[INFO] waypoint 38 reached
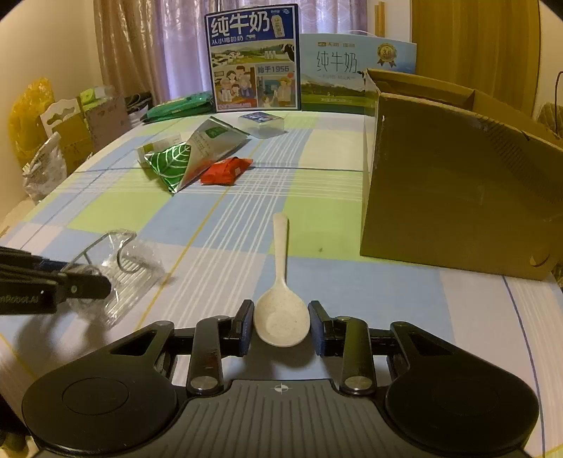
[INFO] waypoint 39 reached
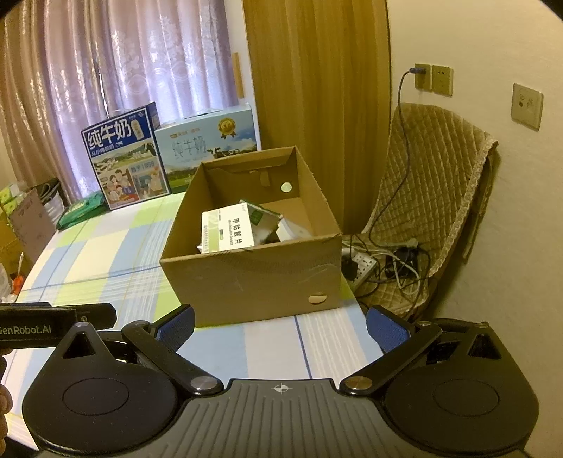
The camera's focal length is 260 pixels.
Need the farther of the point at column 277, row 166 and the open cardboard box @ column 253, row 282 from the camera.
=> The point at column 277, row 166.
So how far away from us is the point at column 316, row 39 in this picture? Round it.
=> Approx. 26 inches.
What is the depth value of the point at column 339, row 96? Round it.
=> Approx. 31 inches.
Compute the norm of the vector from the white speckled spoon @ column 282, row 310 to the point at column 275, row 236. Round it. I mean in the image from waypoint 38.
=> Approx. 4 inches.
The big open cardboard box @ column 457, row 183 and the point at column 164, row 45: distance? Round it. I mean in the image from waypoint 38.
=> Approx. 71 inches.
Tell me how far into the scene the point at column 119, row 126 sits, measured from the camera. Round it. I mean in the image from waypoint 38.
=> Approx. 45 inches.
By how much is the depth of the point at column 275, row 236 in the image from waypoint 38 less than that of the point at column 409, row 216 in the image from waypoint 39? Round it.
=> 22 inches.
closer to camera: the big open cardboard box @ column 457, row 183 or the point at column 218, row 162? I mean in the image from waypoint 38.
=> The big open cardboard box @ column 457, row 183.
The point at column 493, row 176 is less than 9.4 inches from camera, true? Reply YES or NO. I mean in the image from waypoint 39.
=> NO.
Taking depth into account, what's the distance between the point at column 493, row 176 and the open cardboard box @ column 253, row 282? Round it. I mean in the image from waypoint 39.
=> Approx. 25 inches.
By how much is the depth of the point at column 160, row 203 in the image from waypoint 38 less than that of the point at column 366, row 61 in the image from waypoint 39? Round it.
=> 17 inches.
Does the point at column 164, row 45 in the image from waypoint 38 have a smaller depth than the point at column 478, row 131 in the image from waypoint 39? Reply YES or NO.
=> NO.
